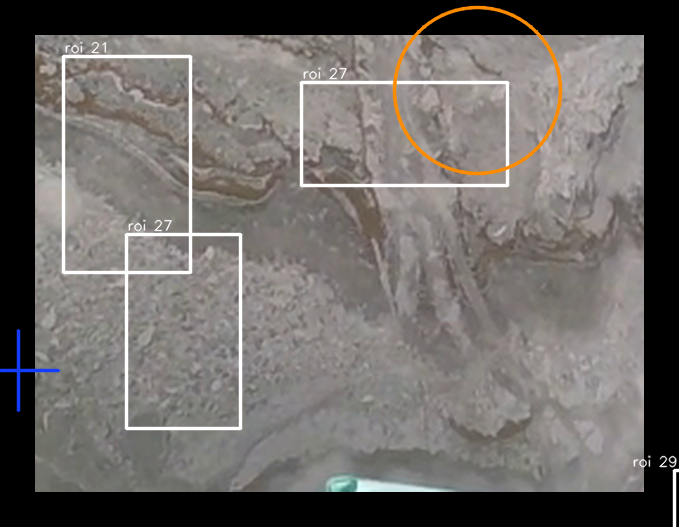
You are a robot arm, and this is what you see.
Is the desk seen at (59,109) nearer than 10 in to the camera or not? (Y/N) Y
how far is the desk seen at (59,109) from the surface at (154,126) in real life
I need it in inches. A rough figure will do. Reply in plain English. The estimated distance from the desk seen at (59,109) to the surface at (154,126) is 1 in.
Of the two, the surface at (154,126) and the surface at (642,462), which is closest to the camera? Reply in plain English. Depth-wise, of the surface at (154,126) and the surface at (642,462), the nearer is the surface at (154,126).
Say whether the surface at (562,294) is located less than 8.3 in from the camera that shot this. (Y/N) N
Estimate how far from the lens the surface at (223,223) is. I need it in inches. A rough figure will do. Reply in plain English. The camera is separated from the surface at (223,223) by 9 in.
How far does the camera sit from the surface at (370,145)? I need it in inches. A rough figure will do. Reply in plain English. From the lens, the surface at (370,145) is about 11 in away.
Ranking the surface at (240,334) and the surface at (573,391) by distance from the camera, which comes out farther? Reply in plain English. In terms of distance to the camera, between the surface at (240,334) and the surface at (573,391) the larger belongs to the surface at (573,391).
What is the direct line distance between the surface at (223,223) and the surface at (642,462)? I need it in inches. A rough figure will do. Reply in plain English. The direct distance between the surface at (223,223) and the surface at (642,462) works out to 7 in.
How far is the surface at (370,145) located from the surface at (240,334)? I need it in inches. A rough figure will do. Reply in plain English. Straight-line distance, the surface at (370,145) to the surface at (240,334): 3 in.
